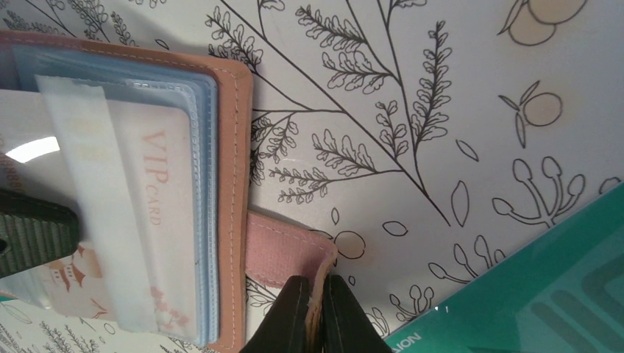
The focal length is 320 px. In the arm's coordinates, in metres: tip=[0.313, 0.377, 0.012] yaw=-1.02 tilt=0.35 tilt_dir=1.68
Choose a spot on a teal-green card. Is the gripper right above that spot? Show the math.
Teal-green card: at (542, 305)
Going straight down, the gripper lands at: (321, 288)
Offset right in the image ≈ 0.057 m
Offset up in the image ≈ 0.007 m, after correcting for the viewing angle (in raw pixels, the point is below the landing spot)
Image right, in the arm's axes = (cos(yaw), sin(yaw)) = (cos(-1.02), sin(-1.02)) = (0.523, -0.852)
Image up, in the arm's axes = (-sin(yaw), cos(yaw)) = (0.852, 0.523)
Move = offset right * image right + offset up * image up = 0.057 * (0.523, -0.852) + 0.007 * (0.852, 0.523) = (0.036, -0.045) m
Goal = tip + move = (0.313, 0.377) + (0.036, -0.045) = (0.349, 0.332) m
Distance to move = sqrt(0.036^2 + (-0.045)^2) = 0.058 m
Lined up (within 0.02 m)? 0.058 >= 0.02, so no
